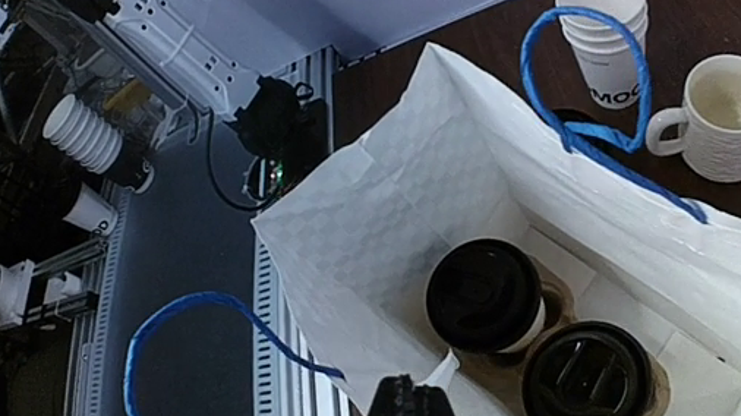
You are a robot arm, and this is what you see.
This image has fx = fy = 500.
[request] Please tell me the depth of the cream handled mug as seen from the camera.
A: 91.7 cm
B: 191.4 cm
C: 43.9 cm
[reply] C: 43.9 cm
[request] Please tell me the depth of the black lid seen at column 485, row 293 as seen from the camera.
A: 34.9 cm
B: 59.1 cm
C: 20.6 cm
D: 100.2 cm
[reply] A: 34.9 cm
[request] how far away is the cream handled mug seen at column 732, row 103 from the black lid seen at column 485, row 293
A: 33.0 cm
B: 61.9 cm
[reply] A: 33.0 cm
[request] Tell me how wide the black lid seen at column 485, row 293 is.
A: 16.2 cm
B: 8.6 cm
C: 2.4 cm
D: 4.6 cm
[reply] B: 8.6 cm
